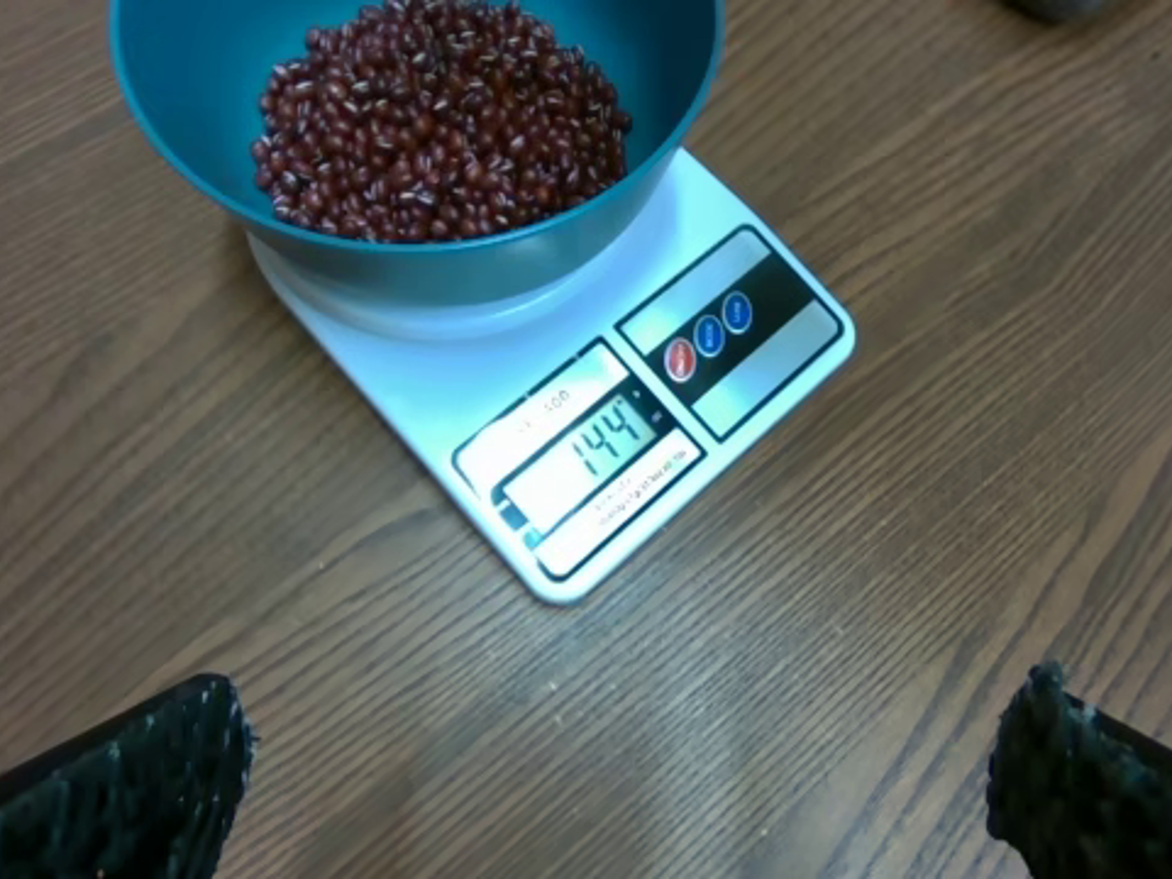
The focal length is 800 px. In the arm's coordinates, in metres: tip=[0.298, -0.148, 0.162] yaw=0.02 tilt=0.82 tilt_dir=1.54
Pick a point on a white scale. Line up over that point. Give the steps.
White scale: pixel (575, 399)
Going straight down, the gripper lands at: (601, 736)
Offset right in the picture ≈ -0.012 m
Offset up in the picture ≈ 0.107 m
Picture right, in the arm's axes = (cos(yaw), sin(yaw)) = (cos(0.02), sin(0.02)) = (1.000, 0.020)
Picture up, in the arm's axes = (-sin(yaw), cos(yaw)) = (-0.020, 1.000)
Move = offset right · picture right + offset up · picture up = -0.012 · (1.000, 0.020) + 0.107 · (-0.020, 1.000) = (-0.014, 0.107) m
Target = tip + move = (0.298, -0.148) + (-0.014, 0.107) = (0.284, -0.041) m
Length of the move = √((-0.014)² + 0.107²) = 0.108 m
Already lined up (within 0.02 m)? 0.108 ≥ 0.02, so no
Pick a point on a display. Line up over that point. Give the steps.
Display: pixel (601, 443)
Going straight down, the gripper lands at: (601, 736)
Offset right in the picture ≈ -0.003 m
Offset up in the picture ≈ 0.093 m
Picture right, in the arm's axes = (cos(yaw), sin(yaw)) = (cos(0.02), sin(0.02)) = (1.000, 0.020)
Picture up, in the arm's axes = (-sin(yaw), cos(yaw)) = (-0.020, 1.000)
Move = offset right · picture right + offset up · picture up = -0.003 · (1.000, 0.020) + 0.093 · (-0.020, 1.000) = (-0.005, 0.093) m
Target = tip + move = (0.298, -0.148) + (-0.005, 0.093) = (0.293, -0.055) m
Length of the move = √((-0.005)² + 0.093²) = 0.093 m
Already lined up (within 0.02 m)? 0.093 ≥ 0.02, so no
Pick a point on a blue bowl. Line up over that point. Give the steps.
Blue bowl: pixel (196, 47)
Going straight down, the gripper lands at: (601, 736)
Offset right in the picture ≈ -0.130 m
Offset up in the picture ≈ 0.196 m
Picture right, in the arm's axes = (cos(yaw), sin(yaw)) = (cos(0.02), sin(0.02)) = (1.000, 0.020)
Picture up, in the arm's axes = (-sin(yaw), cos(yaw)) = (-0.020, 1.000)
Move = offset right · picture right + offset up · picture up = -0.130 · (1.000, 0.020) + 0.196 · (-0.020, 1.000) = (-0.134, 0.193) m
Target = tip + move = (0.298, -0.148) + (-0.134, 0.193) = (0.164, 0.045) m
Length of the move = √((-0.134)² + 0.193²) = 0.235 m
Already lined up (within 0.02 m)? 0.235 ≥ 0.02, so no
